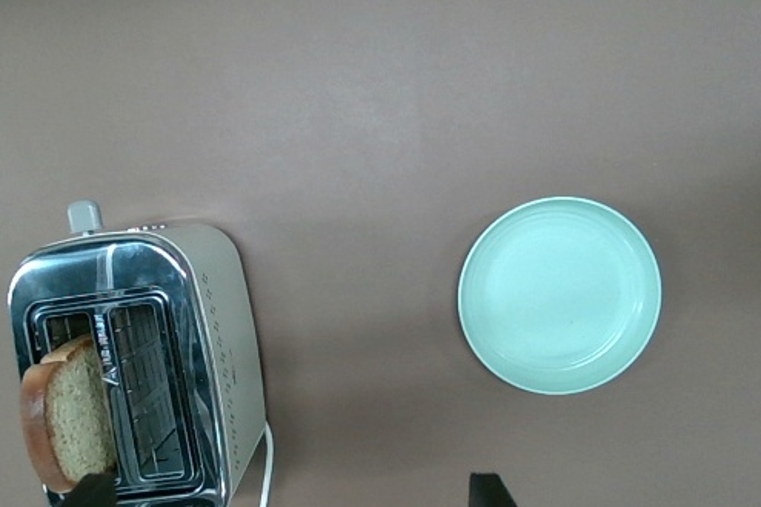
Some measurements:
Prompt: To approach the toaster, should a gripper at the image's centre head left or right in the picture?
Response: left

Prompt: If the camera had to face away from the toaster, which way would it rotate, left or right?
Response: right

